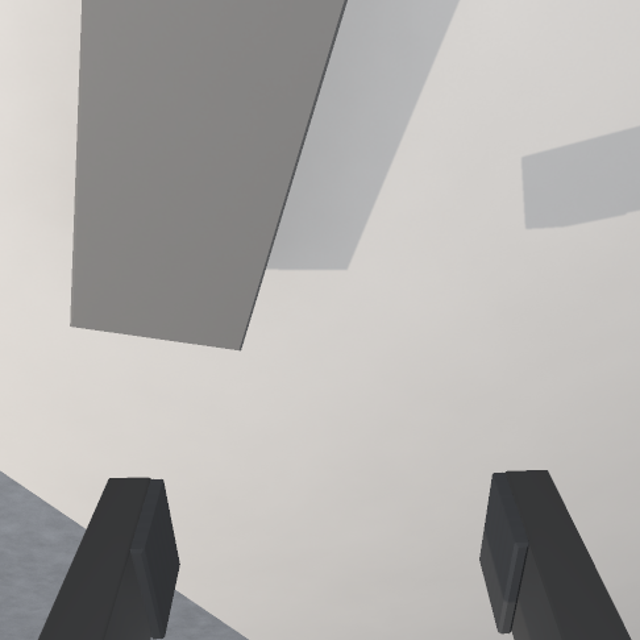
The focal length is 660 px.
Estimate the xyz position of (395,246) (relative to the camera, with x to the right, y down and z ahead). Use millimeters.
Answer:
(23, -22, 199)

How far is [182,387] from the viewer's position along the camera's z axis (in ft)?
0.79

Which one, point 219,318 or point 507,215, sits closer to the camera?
point 219,318

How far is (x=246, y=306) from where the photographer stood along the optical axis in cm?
16.5

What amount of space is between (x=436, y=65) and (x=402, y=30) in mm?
12

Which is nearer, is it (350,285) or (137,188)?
(137,188)

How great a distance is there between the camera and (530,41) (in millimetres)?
155

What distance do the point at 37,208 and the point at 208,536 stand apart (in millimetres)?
200

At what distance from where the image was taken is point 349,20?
0.15 meters

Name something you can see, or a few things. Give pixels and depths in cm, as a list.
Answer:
- block (194, 123): 12.8 cm

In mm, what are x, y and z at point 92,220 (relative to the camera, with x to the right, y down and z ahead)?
(-50, -22, 143)

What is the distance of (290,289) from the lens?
0.21m

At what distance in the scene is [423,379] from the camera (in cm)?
24.6

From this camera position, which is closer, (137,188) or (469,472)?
(137,188)

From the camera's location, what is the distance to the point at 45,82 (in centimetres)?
15.5

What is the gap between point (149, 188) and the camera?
0.14m

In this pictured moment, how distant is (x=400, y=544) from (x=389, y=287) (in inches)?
7.28

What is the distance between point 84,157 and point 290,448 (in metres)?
0.17
